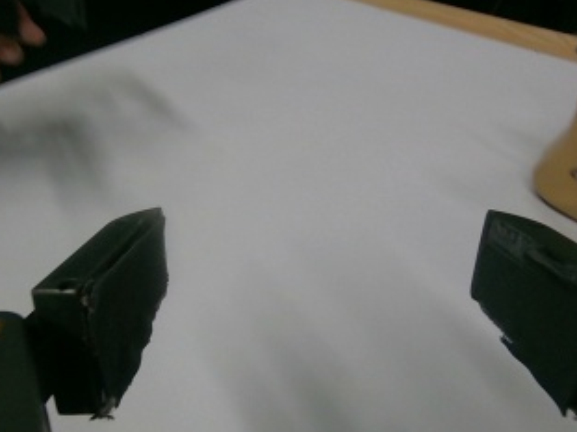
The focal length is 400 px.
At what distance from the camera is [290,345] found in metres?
0.209

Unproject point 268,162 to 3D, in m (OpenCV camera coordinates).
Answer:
(-0.016, -0.042, 0.318)

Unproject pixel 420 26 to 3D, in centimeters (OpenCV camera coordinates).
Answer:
(14.9, -21.4, 45.7)

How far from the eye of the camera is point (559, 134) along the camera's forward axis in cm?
30.2

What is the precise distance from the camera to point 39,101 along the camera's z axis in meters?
0.439

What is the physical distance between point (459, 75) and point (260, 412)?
1.111ft

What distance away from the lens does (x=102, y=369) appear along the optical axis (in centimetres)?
6.4

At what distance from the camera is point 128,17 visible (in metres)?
1.016

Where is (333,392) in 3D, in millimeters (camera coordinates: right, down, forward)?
(21, 83, 191)

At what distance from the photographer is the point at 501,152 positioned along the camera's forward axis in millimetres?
294

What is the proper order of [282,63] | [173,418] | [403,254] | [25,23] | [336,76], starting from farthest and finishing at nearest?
[282,63] > [336,76] > [25,23] > [403,254] > [173,418]

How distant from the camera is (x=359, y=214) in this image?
0.268m

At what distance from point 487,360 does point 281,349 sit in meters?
0.099

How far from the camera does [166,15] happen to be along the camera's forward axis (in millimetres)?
1078

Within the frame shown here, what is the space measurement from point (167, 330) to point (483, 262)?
0.181 meters

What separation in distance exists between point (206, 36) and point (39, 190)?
0.961 feet

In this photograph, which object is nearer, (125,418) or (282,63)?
(125,418)

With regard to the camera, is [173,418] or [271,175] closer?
[173,418]

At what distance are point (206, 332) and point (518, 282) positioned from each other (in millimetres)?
174

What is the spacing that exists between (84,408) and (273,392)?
142 mm

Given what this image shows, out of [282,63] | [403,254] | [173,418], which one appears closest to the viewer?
[173,418]

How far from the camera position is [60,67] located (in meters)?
0.495

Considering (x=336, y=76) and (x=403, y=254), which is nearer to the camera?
(x=403, y=254)
